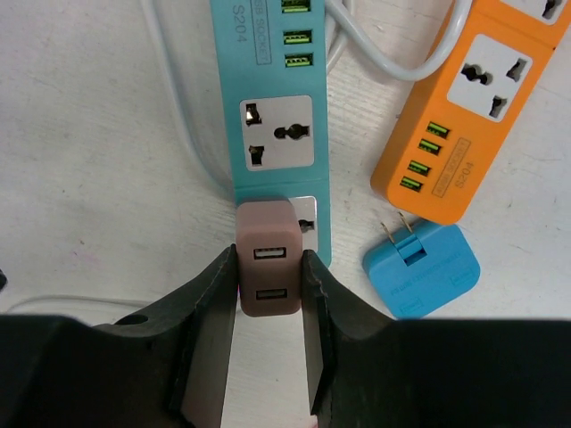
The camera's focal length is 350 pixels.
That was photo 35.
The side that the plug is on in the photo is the right.
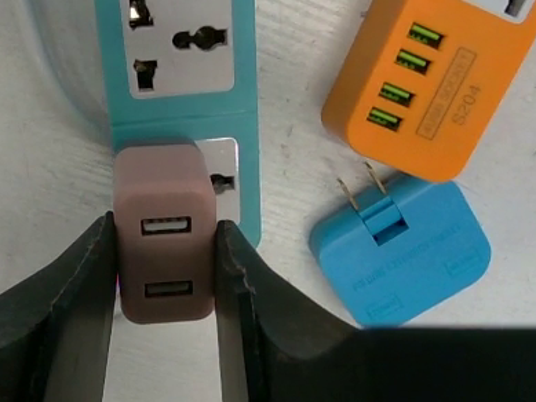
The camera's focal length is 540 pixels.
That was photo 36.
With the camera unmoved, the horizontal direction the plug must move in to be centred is left.
